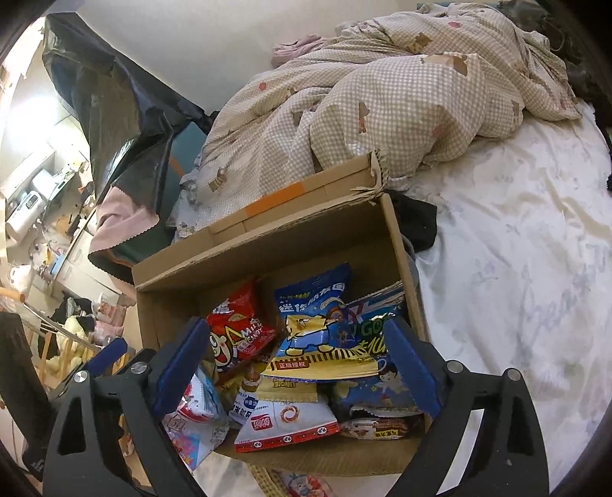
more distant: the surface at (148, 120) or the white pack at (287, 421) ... the surface at (148, 120)
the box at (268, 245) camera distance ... 17.6 centimeters
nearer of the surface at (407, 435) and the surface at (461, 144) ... the surface at (407, 435)
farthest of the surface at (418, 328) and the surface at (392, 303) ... the surface at (392, 303)
